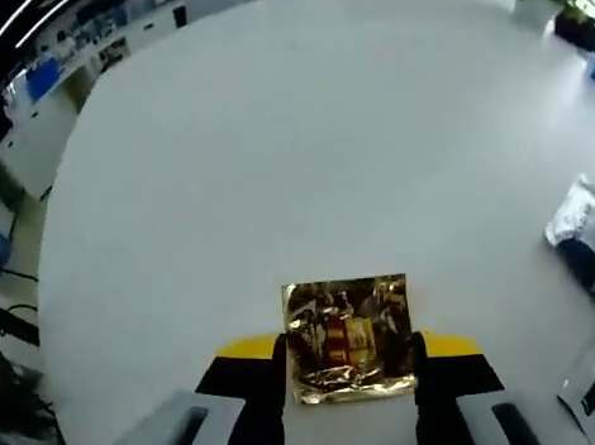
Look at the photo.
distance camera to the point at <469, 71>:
0.247 m
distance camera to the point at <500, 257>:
0.133 m
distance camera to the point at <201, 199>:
0.199 m
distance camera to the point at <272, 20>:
0.437 m
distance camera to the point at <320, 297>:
0.128 m
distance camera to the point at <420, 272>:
0.141 m
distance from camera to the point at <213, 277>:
0.163 m
